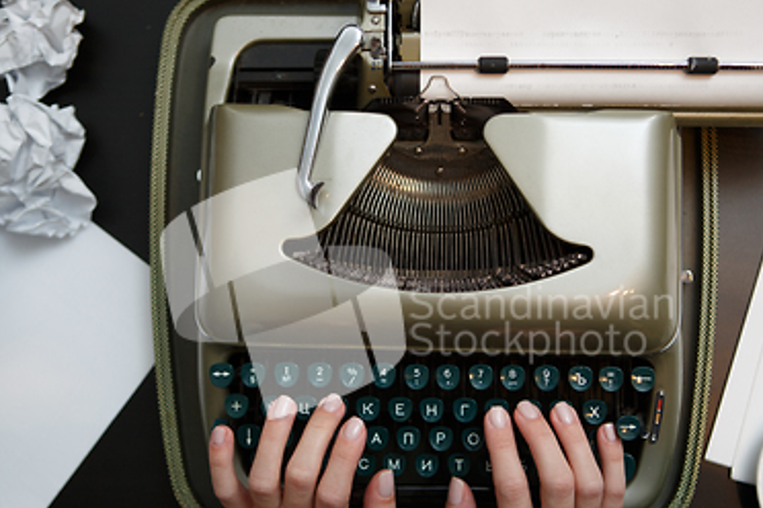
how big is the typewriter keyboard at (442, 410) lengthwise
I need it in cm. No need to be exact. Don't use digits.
Twenty-five centimetres
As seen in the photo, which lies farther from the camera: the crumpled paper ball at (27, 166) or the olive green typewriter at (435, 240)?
The crumpled paper ball
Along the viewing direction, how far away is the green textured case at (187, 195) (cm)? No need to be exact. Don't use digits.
Forty-nine centimetres
